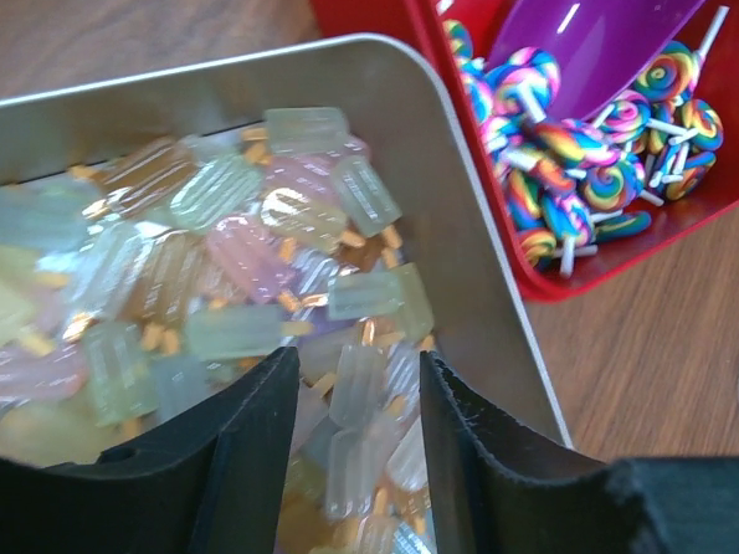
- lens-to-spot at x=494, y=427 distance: 8.7 cm
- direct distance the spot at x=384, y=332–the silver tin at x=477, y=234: 4.9 cm
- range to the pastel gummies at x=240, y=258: 14.7 cm
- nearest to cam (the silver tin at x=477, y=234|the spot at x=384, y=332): the silver tin at x=477, y=234
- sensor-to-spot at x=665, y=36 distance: 18.7 cm
